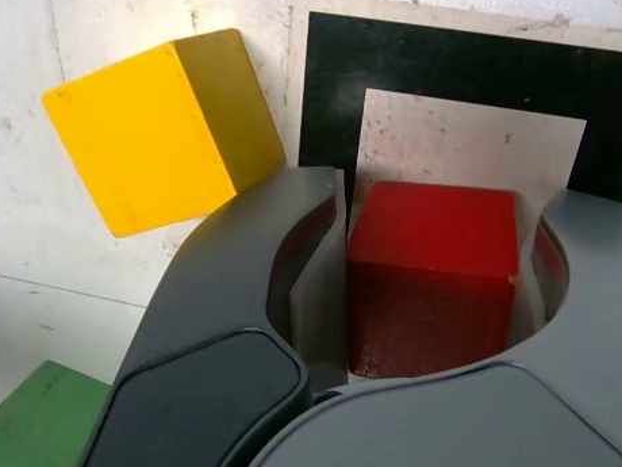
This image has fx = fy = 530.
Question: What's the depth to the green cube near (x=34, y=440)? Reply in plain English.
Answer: Estimated at 20.0cm.

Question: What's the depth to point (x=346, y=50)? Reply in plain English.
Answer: Estimated at 14.7cm.

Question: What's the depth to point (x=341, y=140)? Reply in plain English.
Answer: Estimated at 15.8cm.

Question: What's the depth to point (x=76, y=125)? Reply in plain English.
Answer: Estimated at 13.0cm.

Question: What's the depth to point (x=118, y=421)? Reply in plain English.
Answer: Estimated at 6.7cm.

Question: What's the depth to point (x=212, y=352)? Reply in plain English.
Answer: Estimated at 7.4cm.

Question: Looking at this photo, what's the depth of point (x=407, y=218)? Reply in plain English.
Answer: It's 13.2cm away.

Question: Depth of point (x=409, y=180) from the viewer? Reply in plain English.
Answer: Maybe 15.9cm.

